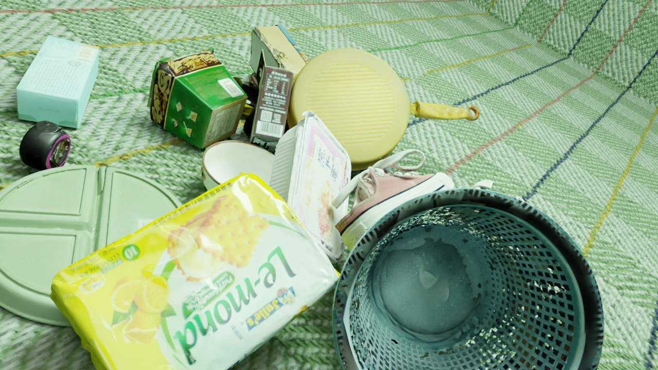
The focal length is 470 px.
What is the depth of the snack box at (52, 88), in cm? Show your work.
Edge pixels: (55, 37), (37, 122)
Physical size across the line of sight ≈ 12.8 cm
Size in pixels = √((55 - 37)² + (122 - 37)²) = 87 px
Depth = focal length · physical size / size in pixels = 470 · 12.8 / 87 = 69.1 cm
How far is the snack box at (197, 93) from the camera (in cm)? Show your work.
Edge pixels: (148, 99), (246, 99)
Physical size across the line of sight ≈ 15.1 cm
Size in pixels = 246 - 148 = 98 px
Depth = focal length · physical size / size in pixels = 470 · 15.1 / 98 = 72.4 cm
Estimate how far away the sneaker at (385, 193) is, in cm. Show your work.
Edge pixels: (341, 239), (447, 175)
Physical size across the line of sight ≈ 15.8 cm
Size in pixels = √((447 - 341)² + (239 - 175)²) = 124 px
Depth = focal length · physical size / size in pixels = 470 · 15.8 / 124 = 59.9 cm
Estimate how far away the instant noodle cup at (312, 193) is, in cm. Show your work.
Edge pixels: (305, 112), (336, 260)
Physical size across the line of sight ≈ 20.0 cm
Size in pixels = √((336 - 305)² + (260 - 112)²) = 151 px
Depth = focal length · physical size / size in pixels = 470 · 20.0 / 151 = 62.3 cm
